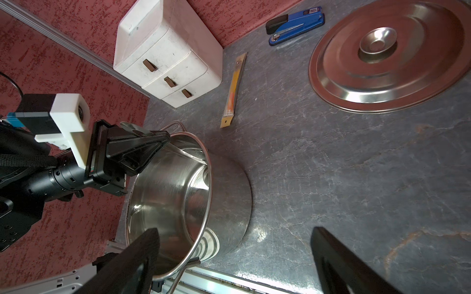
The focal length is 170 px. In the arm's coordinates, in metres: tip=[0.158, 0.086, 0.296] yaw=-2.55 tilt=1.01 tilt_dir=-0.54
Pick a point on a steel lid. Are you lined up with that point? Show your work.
Steel lid: pixel (395, 53)
Where the gripper would land if lowered vertically: (317, 227)
Gap right in the image ≈ 0.191 m
Gap up in the image ≈ 0.288 m
Image right, in the arm's axes = (cos(yaw), sin(yaw)) = (cos(-2.55), sin(-2.55)) = (-0.830, -0.558)
Image up, in the arm's axes = (-sin(yaw), cos(yaw)) = (0.558, -0.830)
Move = gap right * image right + gap up * image up = 0.191 * (-0.830, -0.558) + 0.288 * (0.558, -0.830) = (0.002, -0.346) m
New position = tip + move = (0.158, 0.086) + (0.002, -0.346) = (0.160, -0.260) m
Distance to move = sqrt(0.002^2 + (-0.346)^2) = 0.346 m
Lined up (within 0.02 m)? 0.346 >= 0.02, so no
